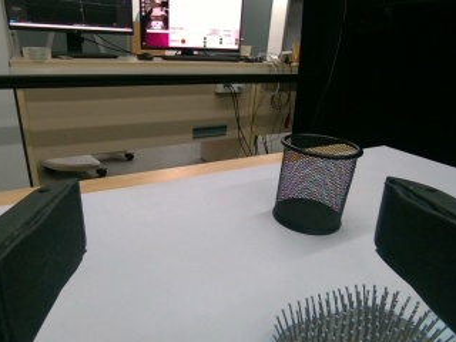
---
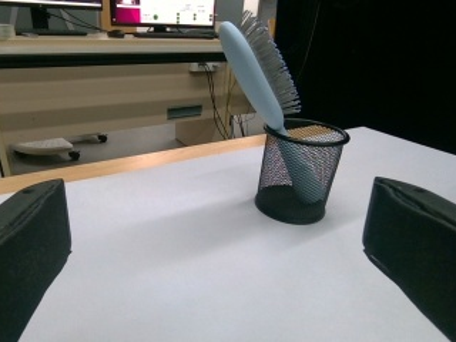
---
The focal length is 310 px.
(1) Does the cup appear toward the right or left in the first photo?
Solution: right
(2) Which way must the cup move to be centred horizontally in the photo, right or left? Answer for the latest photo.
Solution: left
